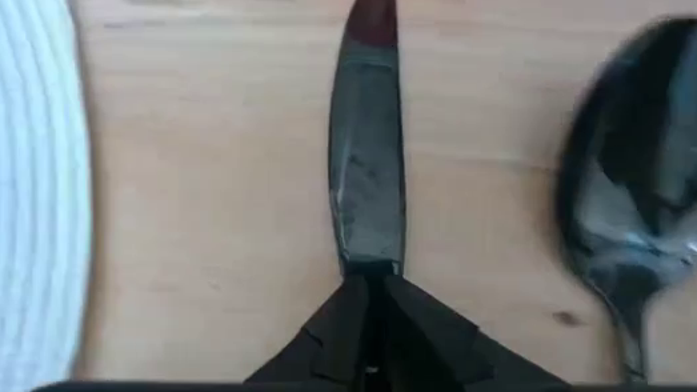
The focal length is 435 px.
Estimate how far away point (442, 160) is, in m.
0.128
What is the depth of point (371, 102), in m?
0.117
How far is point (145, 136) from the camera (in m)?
0.132
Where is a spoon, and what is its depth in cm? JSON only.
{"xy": [650, 176], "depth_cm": 11.0}
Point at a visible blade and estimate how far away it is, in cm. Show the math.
Position in the image: (368, 259)
Edge pixels: (330, 129), (402, 125)
Apparent size = √((402 − 330)² + (129 − 125)²) = 72 px
Actual size ≈ 1.9 cm
Distance = focal length × actual size ÷ apparent size = 435 × 1.9 ÷ 72 = 11.5 cm
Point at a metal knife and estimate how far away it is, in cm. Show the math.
Position in the image: (368, 151)
Edge pixels: (330, 128), (401, 125)
Apparent size = √((401 − 330)² + (128 − 125)²) = 71 px
Actual size ≈ 1.9 cm
Distance = focal length × actual size ÷ apparent size = 435 × 1.9 ÷ 71 = 11.6 cm
